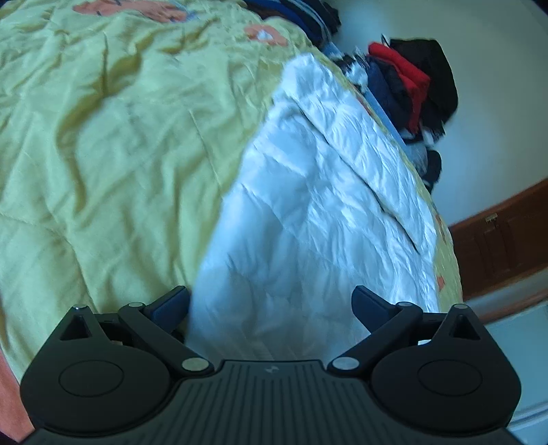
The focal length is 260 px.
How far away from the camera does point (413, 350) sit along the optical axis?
0.194 ft

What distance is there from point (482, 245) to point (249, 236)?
272.7cm

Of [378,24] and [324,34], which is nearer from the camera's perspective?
[324,34]

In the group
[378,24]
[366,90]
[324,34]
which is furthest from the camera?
[378,24]

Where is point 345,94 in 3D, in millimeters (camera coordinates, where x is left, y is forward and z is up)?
(-141, 426, 250)

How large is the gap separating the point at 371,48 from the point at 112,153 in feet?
6.87

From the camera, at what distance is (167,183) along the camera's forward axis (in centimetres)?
15.9

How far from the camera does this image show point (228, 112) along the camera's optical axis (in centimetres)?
23.1

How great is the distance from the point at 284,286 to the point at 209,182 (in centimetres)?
9.6

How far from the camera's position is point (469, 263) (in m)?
2.02

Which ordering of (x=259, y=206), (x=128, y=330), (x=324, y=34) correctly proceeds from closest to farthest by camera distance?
1. (x=128, y=330)
2. (x=259, y=206)
3. (x=324, y=34)

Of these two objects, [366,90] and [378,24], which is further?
[378,24]

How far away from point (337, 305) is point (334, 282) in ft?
0.07

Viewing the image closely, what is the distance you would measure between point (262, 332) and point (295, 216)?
10.2 centimetres

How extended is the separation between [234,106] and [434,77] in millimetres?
1863

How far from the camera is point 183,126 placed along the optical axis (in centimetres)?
18.7

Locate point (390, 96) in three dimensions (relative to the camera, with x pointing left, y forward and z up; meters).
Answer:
(-0.787, 1.400, 0.861)

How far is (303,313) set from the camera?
0.18 meters

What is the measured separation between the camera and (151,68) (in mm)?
193

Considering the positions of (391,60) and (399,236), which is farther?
(391,60)

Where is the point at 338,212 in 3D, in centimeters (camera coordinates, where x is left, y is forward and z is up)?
(-7.4, 27.5, 1.6)

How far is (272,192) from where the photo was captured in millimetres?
198

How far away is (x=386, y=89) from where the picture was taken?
1.39 m
